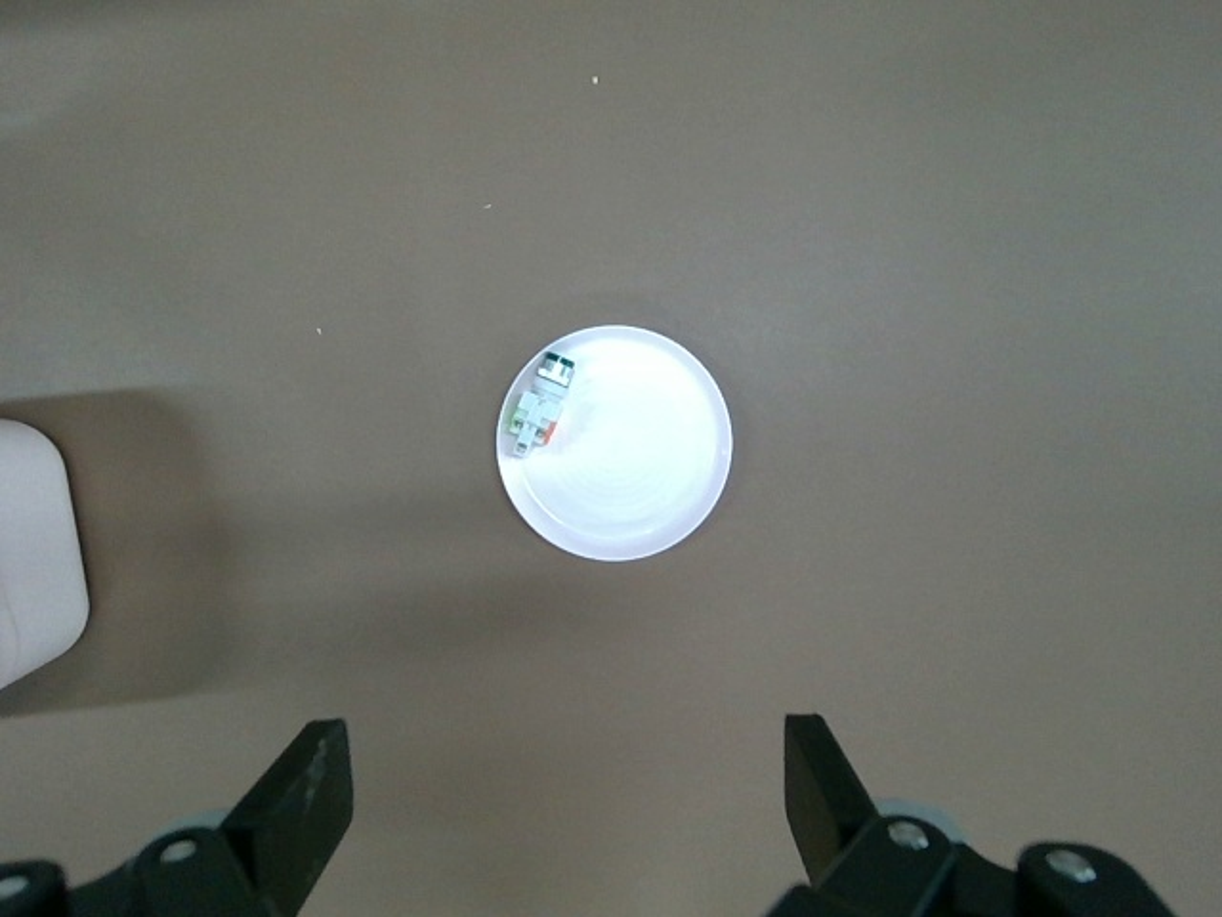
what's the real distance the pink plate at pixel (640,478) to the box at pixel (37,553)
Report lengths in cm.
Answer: ~45.6 centimetres
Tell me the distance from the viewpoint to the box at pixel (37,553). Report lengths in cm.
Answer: It's about 54.3 centimetres away.
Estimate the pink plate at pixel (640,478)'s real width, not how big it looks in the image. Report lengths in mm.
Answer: Around 185 millimetres, I'd say.
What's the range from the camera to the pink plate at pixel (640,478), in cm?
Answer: I'd estimate 59.7 centimetres.
